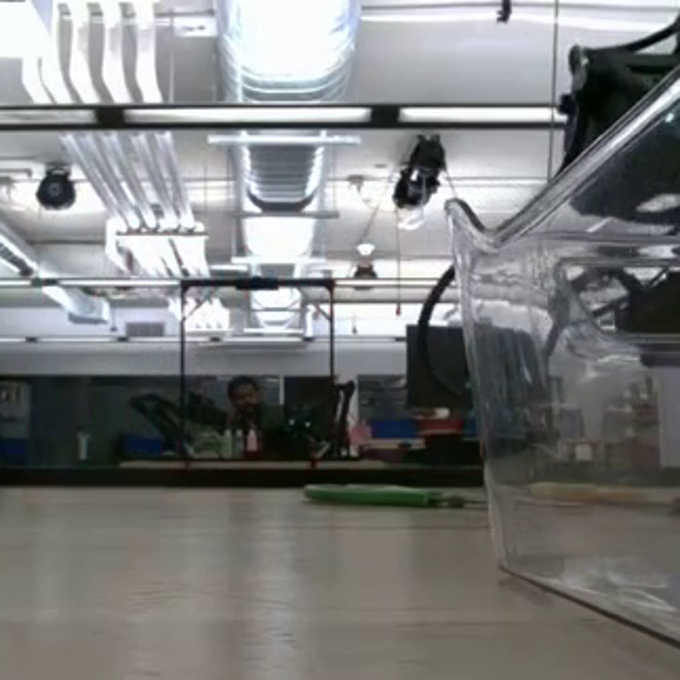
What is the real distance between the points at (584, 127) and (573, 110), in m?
0.014
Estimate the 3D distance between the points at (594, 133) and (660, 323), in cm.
9.9
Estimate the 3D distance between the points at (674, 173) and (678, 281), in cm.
6.2
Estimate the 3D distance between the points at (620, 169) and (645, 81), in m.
0.043
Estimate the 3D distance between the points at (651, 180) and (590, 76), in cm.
6.1
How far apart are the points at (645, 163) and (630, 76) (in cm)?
4.3
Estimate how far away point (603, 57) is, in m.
0.333
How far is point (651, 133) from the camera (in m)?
0.312
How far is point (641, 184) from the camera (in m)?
0.328
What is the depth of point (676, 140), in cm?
31.4
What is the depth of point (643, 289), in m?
0.367
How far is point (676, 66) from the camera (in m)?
0.337
